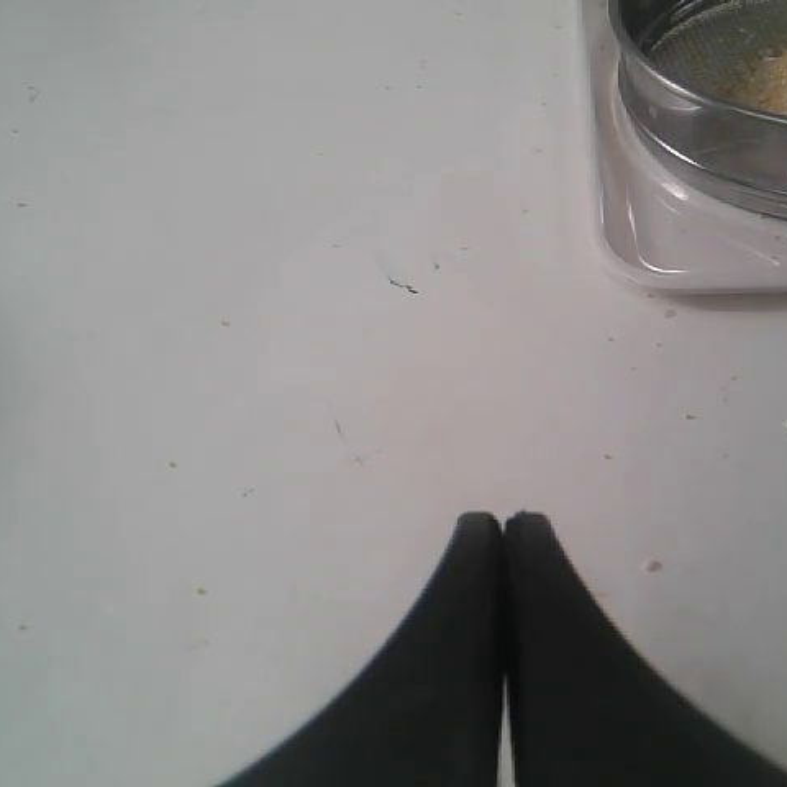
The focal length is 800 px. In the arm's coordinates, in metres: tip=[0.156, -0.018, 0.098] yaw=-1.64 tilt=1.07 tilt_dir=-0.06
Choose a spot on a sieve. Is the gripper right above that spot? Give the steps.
Sieve: pixel (687, 50)
Going straight down, the gripper lands at: (503, 766)
Gap right in the image: about 0.097 m
Gap up in the image: about 0.331 m
Image right, in the arm's axes = (cos(yaw), sin(yaw)) = (cos(-1.64), sin(-1.64)) = (-0.069, -0.998)
Image up, in the arm's axes = (-sin(yaw), cos(yaw)) = (0.998, -0.069)
Move = gap right * image right + gap up * image up = 0.097 * (-0.069, -0.998) + 0.331 * (0.998, -0.069) = (0.324, -0.120) m
Goal = tip + move = (0.156, -0.018) + (0.324, -0.120) = (0.480, -0.138) m
Length of the move = sqrt(0.324^2 + (-0.120)^2) = 0.346 m
Lined up (within 0.02 m)? 0.346 >= 0.02, so no
